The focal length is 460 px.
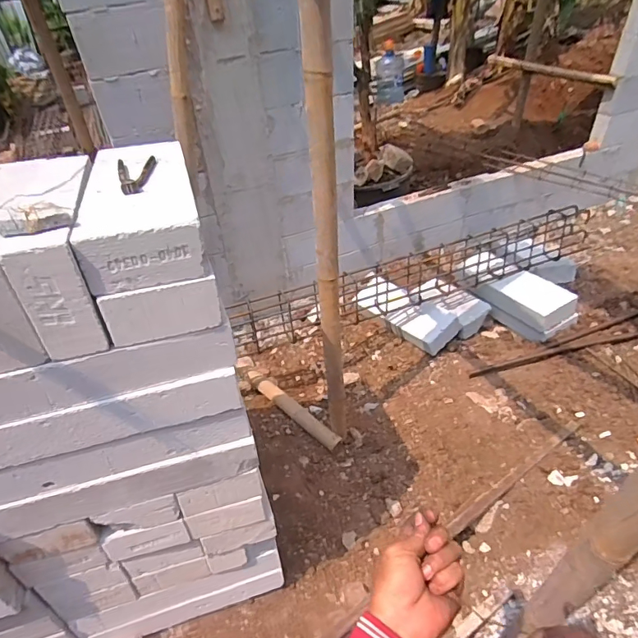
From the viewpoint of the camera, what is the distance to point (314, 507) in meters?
1.704

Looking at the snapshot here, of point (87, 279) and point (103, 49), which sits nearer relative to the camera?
point (87, 279)

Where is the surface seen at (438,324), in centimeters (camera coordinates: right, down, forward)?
(56.1, 4.4, 219.5)

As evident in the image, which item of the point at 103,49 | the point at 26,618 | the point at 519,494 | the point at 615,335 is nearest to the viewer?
the point at 26,618

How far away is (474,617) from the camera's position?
1309 mm

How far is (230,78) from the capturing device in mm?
1944

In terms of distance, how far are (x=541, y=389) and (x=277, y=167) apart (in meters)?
1.516

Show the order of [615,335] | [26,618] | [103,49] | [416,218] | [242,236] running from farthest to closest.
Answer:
[416,218] > [242,236] > [615,335] > [103,49] > [26,618]

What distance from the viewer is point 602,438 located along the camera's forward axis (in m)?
1.579

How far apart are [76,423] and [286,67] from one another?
1.657 m

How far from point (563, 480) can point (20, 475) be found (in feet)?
5.087

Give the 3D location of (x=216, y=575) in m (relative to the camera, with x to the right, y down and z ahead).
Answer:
(-0.302, 0.756, 1.252)

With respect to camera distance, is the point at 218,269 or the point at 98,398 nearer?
the point at 98,398

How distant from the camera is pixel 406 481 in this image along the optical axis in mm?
1783

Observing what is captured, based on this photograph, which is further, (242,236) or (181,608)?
(242,236)

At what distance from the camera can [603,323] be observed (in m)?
2.109

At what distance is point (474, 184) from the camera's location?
2.765 metres

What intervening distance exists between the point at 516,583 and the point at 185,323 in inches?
49.54

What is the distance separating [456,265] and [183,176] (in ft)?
5.661

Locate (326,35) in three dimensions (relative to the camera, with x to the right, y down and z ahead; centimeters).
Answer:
(1.6, -61.8, 113.2)

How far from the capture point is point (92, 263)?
2.394 ft

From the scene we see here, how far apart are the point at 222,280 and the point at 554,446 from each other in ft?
5.633

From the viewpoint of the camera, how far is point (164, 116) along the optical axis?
189.0cm
